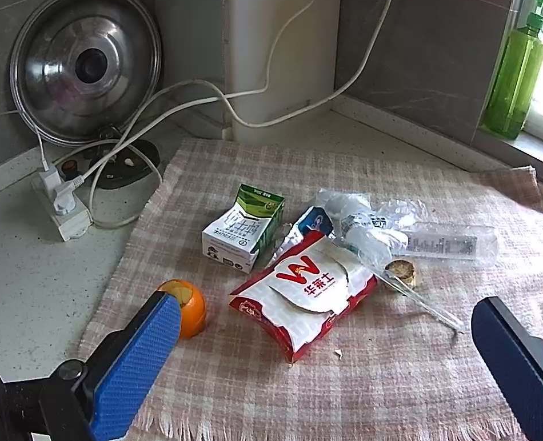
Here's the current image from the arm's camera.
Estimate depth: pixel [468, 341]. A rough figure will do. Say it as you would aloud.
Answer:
Thirty-two centimetres.
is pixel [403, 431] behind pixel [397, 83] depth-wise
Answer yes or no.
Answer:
No.
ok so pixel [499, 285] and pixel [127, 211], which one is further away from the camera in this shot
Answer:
Pixel [127, 211].
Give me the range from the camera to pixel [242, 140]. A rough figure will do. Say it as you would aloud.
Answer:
Sixty-two centimetres.
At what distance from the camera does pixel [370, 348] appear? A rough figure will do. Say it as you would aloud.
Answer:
Thirty-four centimetres.
